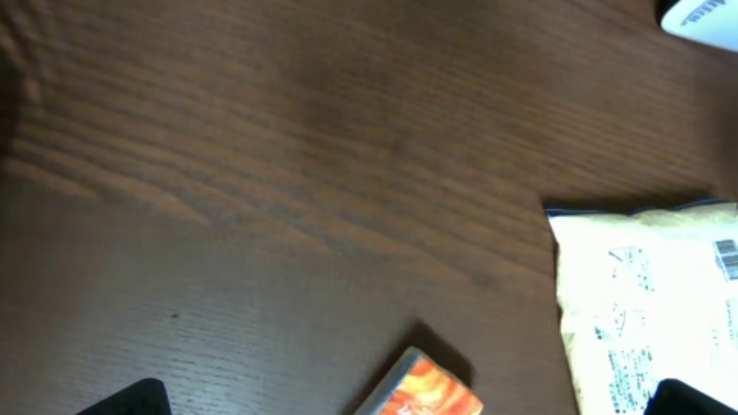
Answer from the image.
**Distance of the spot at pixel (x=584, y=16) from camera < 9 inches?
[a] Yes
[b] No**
[b]

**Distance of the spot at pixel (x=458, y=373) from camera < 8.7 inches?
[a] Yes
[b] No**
[b]

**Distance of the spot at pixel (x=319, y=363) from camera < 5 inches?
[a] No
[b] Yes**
[a]

